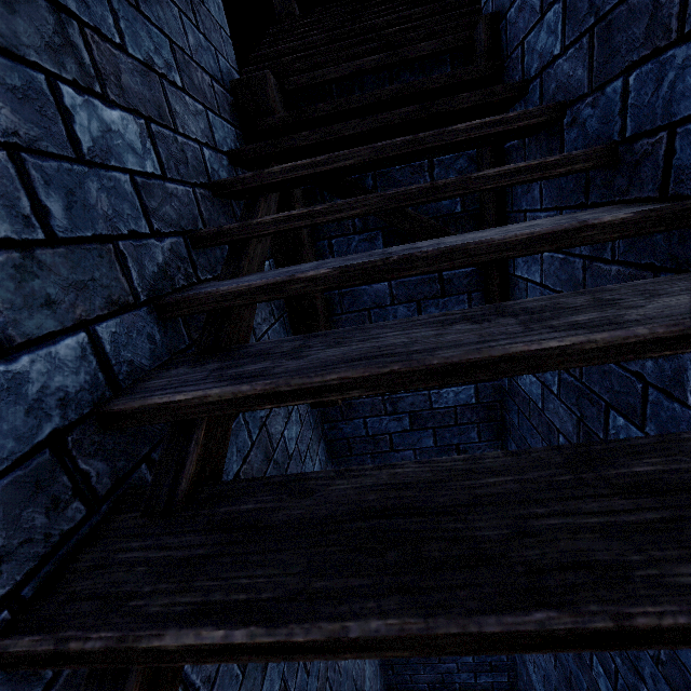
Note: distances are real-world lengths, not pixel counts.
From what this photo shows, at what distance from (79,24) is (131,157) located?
321 millimetres

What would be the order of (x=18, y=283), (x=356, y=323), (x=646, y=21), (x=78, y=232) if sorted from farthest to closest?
(x=356, y=323), (x=646, y=21), (x=78, y=232), (x=18, y=283)

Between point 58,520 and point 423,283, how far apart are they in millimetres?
2337

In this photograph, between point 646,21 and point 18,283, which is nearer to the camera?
point 18,283

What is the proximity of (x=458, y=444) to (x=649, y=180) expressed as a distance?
7.85 feet

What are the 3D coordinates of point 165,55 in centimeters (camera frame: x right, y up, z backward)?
(-70, 113, -135)

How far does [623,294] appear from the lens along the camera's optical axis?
844 mm

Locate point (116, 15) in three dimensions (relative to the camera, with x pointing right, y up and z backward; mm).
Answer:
(-720, 1036, -1085)

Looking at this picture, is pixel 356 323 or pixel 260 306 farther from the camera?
pixel 356 323

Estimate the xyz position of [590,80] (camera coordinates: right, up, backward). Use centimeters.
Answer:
(85, 92, -119)

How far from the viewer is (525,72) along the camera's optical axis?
1627mm

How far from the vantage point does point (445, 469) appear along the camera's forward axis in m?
0.71

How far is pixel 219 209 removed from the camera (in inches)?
63.6

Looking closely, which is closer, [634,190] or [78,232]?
[78,232]

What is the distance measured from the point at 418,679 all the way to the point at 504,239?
5.38 metres

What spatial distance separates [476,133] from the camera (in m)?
1.40

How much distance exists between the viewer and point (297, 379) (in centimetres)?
73

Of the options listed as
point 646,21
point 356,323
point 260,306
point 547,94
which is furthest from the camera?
point 356,323

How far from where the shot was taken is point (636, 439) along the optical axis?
690mm

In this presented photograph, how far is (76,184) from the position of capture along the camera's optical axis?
84cm

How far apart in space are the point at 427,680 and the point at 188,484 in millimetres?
5160

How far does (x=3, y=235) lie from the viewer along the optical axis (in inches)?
25.9

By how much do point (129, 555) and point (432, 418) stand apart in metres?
2.55
